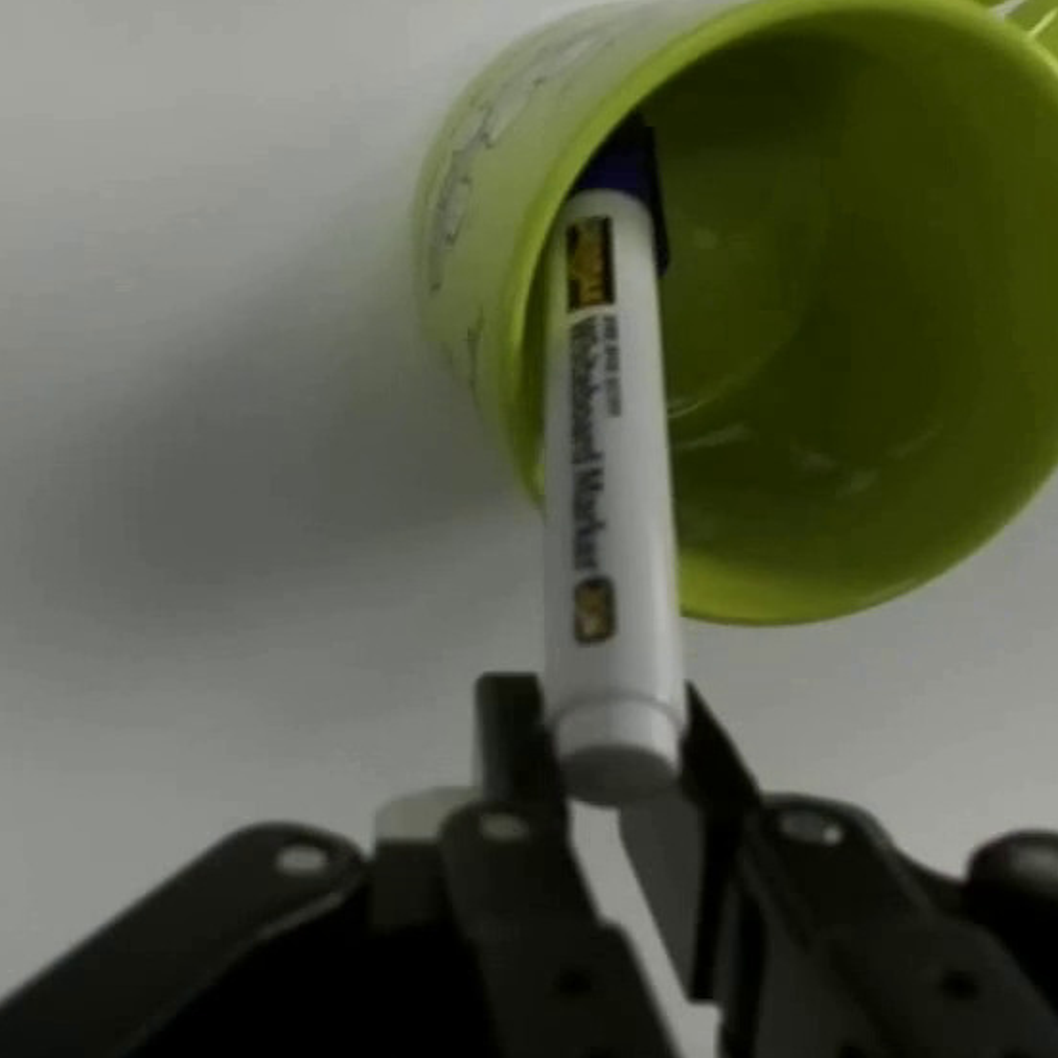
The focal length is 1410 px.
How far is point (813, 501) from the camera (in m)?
0.236
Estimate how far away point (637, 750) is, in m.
0.144
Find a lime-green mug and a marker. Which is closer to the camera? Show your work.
Lime-green mug: pixel (878, 144), depth ≈ 22.2 cm
Marker: pixel (614, 671), depth ≈ 14.8 cm
Comparison: 14.8 < 22.2
Closer: marker
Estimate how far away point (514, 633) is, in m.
0.304
